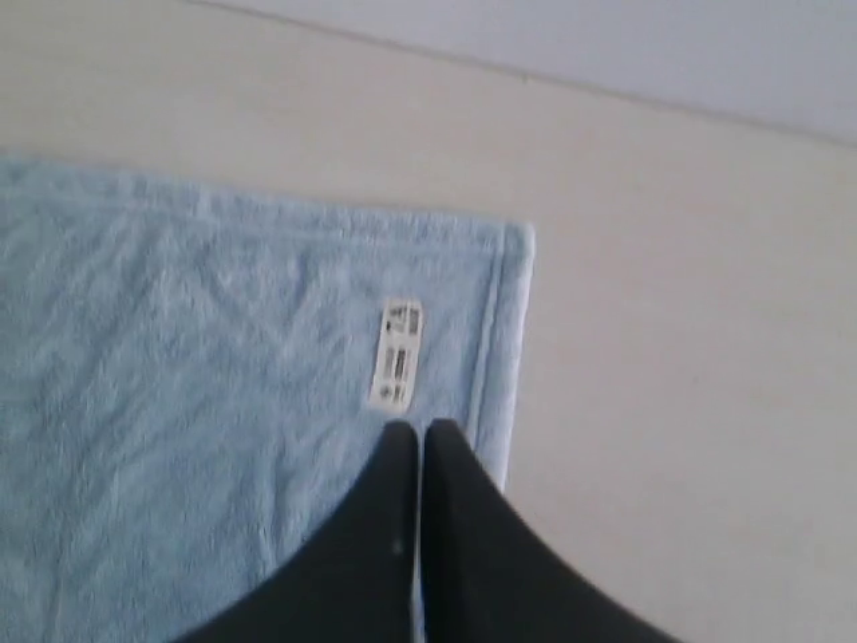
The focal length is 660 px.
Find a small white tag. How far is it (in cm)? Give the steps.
Location: (391, 394)
Endpoints: (388, 411), (406, 300)
Size in pixels = sqrt((406 - 388)^2 + (411 - 300)^2) = 112 px
Actual size: about 5.8 cm
Distance from the camera = focal length * actual size / size in pixels = 660 * 5.8 / 112 = 34.2 cm
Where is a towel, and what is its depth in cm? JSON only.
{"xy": [192, 334], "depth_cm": 33.3}
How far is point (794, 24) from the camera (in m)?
0.29
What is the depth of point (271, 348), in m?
0.33
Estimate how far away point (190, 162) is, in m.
0.36
